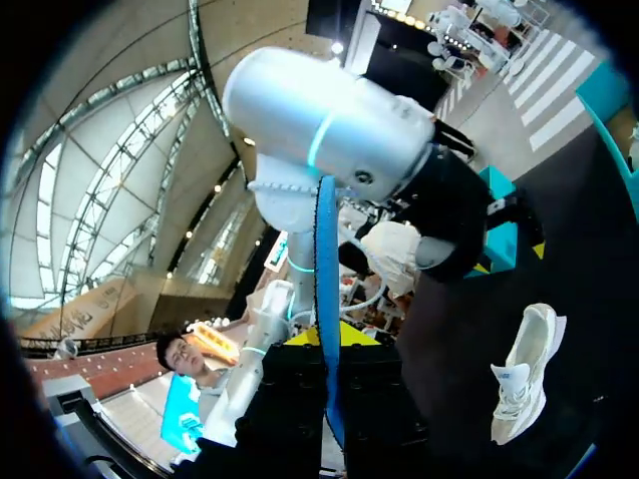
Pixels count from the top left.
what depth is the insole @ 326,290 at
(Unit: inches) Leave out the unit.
3.4
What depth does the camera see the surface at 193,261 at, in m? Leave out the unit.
5.558
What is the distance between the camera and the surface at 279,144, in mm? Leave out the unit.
174
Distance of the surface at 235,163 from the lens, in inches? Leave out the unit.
244.3
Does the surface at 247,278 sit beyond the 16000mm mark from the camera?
No.
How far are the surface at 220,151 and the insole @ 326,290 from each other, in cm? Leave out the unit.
656.5
